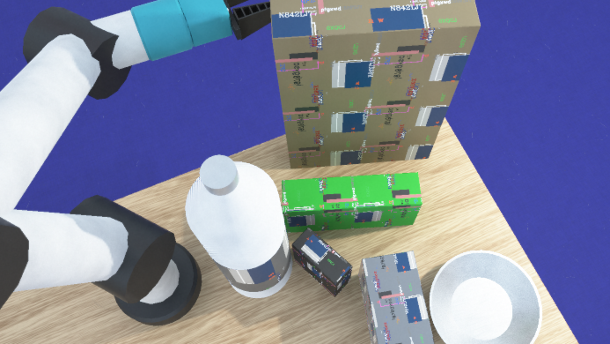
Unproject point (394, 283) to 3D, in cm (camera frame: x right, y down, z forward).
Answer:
(10.5, 13.0, 66.3)

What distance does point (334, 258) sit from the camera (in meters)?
0.676

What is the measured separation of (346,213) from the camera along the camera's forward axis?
713 mm

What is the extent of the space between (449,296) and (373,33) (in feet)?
1.213

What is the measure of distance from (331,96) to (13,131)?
0.314 meters

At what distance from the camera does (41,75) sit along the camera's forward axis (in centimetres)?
53.8

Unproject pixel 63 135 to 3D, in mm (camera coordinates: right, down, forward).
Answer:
(-714, -109, 1747)

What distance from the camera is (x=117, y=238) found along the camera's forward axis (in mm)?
537

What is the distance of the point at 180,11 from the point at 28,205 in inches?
47.77

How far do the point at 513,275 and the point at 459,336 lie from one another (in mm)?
106

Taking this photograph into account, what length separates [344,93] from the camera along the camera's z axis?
2.057 feet

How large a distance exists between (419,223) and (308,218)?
16.0 centimetres

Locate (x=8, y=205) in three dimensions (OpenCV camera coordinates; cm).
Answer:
(-20.7, 2.4, 41.4)

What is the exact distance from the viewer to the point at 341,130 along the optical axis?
0.711 m

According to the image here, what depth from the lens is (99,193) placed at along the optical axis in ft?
5.477

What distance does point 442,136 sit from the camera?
2.697ft

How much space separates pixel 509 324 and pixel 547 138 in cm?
112.3

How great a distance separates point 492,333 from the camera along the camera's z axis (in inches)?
27.89
